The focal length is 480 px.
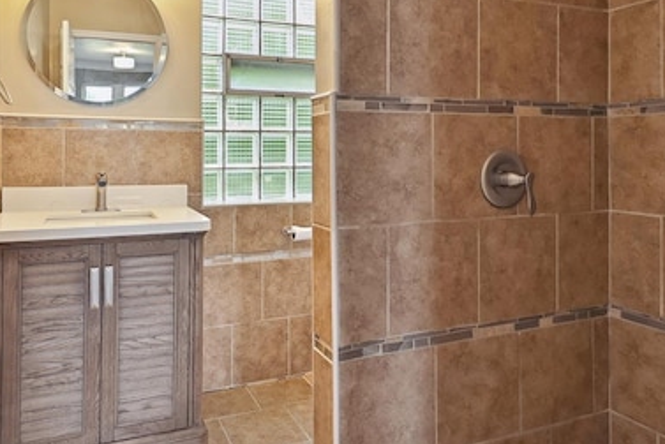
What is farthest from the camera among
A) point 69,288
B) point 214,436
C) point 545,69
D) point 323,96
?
point 214,436

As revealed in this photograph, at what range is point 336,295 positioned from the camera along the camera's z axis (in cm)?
122

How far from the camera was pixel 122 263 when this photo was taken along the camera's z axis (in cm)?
181

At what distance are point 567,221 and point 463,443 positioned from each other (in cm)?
72

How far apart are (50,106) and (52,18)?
0.43m

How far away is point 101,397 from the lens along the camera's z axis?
72.2 inches

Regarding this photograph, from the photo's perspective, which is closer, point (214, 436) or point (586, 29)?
point (586, 29)

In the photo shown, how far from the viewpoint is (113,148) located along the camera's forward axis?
229 centimetres

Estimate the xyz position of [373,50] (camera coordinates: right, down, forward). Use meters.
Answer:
(0.10, -0.44, 1.21)

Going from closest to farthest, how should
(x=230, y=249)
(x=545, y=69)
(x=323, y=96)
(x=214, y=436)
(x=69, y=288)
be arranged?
(x=323, y=96) → (x=545, y=69) → (x=69, y=288) → (x=214, y=436) → (x=230, y=249)

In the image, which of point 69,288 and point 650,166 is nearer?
point 650,166

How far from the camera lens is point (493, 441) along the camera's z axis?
147 cm

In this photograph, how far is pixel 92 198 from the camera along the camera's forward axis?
2.26m

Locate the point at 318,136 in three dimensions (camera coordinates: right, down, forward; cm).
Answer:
(-4, -23, 125)

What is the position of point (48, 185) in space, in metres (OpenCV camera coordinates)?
(-1.36, -0.17, 2.17)

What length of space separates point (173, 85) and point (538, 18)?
175 cm

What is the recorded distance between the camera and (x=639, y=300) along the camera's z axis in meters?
1.55

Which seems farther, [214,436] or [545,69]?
[214,436]

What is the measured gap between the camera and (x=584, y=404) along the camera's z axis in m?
1.61

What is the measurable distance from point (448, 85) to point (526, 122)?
290 mm

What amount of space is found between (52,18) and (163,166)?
886 mm

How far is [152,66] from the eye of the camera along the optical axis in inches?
92.3

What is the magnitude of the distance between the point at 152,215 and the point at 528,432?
1.70 m
